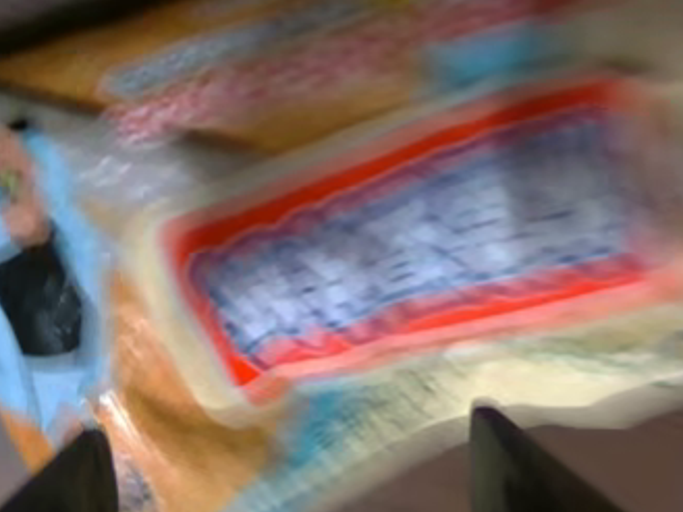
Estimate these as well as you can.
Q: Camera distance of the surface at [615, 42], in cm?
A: 11.7 cm
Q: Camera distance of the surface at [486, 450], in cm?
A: 8.6 cm
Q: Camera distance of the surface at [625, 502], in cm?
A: 21.1 cm
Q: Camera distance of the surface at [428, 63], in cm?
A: 11.8 cm
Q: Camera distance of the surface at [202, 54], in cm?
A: 12.4 cm
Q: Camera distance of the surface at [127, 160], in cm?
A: 12.5 cm
